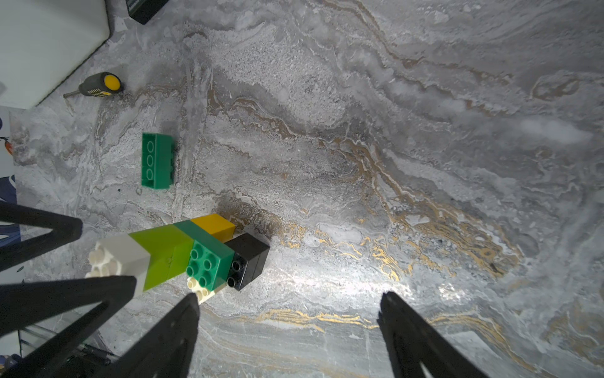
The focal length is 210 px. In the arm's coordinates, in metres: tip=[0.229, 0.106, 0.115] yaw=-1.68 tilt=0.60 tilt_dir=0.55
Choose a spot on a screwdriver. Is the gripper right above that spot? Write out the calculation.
Screwdriver: pixel (97, 85)
Spot straight below the gripper: (339, 244)
Error right in the image ≈ -0.334 m
Error up in the image ≈ 0.179 m
Image right, in the arm's axes = (cos(yaw), sin(yaw)) = (cos(-1.68), sin(-1.68)) = (-0.109, -0.994)
Image up, in the arm's axes = (-sin(yaw), cos(yaw)) = (0.994, -0.109)
Move = error right × image right + error up × image up = -0.334 × (-0.109, -0.994) + 0.179 × (0.994, -0.109) = (0.214, 0.312) m
Goal = tip + move = (0.229, 0.106) + (0.214, 0.312) = (0.443, 0.418) m
Distance to move = √(0.214² + 0.312²) = 0.378 m
Lined up (within 0.02 m)? 0.378 ≥ 0.02, so no
